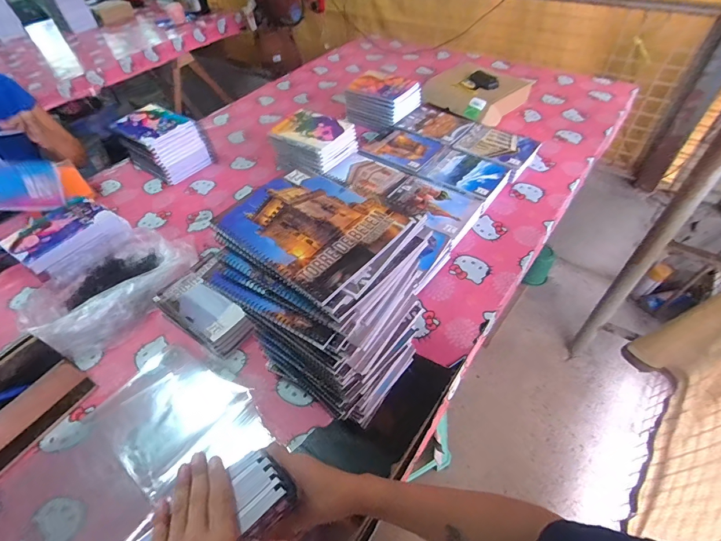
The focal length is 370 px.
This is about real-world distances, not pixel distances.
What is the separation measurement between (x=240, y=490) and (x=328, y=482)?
0.114 meters

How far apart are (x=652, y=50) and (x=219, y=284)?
66.98 inches

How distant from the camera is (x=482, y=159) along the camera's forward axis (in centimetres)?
101.2

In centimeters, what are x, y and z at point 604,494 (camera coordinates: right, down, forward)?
(87.1, 79.9, 131.8)

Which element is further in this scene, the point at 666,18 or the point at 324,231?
the point at 666,18

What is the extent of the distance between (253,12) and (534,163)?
2216 mm

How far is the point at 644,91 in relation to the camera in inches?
57.00

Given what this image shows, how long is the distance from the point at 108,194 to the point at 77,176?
88 millimetres

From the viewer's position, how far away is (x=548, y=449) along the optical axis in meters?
1.437

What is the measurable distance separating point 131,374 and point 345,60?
155.5cm

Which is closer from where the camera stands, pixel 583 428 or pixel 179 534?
pixel 179 534

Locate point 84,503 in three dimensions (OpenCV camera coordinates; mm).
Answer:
(-422, 355, 563)

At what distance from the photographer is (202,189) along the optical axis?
109.3 cm

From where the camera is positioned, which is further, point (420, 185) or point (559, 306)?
point (559, 306)

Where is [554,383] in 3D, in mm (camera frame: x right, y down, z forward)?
(850, 496, 1617)

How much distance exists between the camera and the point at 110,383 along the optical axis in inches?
27.49

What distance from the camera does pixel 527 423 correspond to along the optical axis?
1508 mm

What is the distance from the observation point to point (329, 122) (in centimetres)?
103.5

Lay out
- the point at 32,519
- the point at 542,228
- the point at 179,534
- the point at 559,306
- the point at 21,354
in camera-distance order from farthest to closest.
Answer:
the point at 559,306, the point at 542,228, the point at 21,354, the point at 32,519, the point at 179,534

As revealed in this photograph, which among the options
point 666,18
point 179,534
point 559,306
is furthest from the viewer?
point 559,306

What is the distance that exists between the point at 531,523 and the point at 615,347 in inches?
63.14

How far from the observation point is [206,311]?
726 millimetres

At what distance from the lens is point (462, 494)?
17.41 inches
